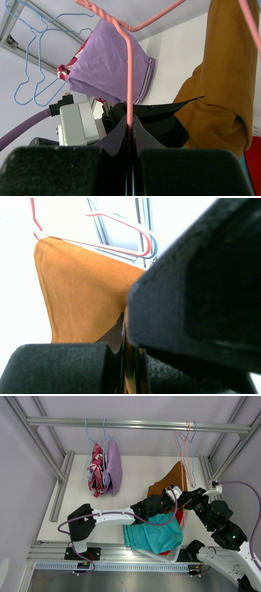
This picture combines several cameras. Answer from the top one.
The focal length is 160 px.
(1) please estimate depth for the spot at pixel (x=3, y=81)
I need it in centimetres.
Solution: Roughly 67.6 cm
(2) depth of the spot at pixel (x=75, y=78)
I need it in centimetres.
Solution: Roughly 46.0 cm
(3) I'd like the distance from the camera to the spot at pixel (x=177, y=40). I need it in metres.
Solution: Roughly 0.674 m
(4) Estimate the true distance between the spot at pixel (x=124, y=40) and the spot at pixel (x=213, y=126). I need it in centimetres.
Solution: Roughly 45.4 cm
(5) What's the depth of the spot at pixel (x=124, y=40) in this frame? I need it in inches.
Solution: Roughly 21.5 in
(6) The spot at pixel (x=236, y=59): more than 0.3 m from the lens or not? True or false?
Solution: False
